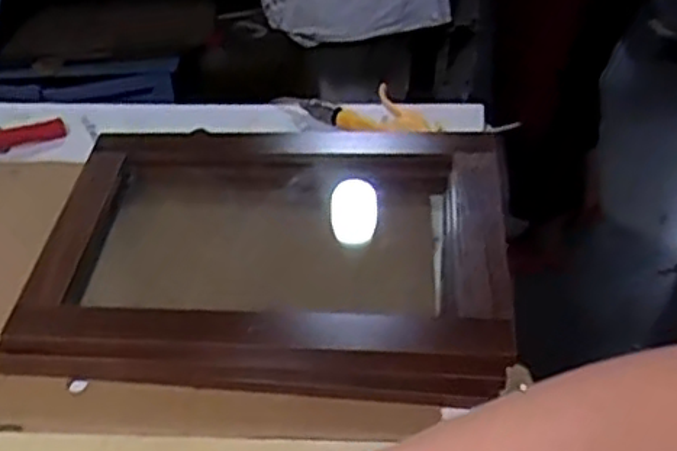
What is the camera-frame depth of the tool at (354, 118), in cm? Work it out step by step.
Edges: (275, 103), (439, 130)
Real size parallel to the image plane ≈ 21.9 cm
Size in the image = √((439 − 275)² + (130 − 103)²) = 166 px
Focal length ≈ 810 px
Distance from the camera = focal length × real size / size in the image = 810 × 21.9 / 166 = 106.9 cm
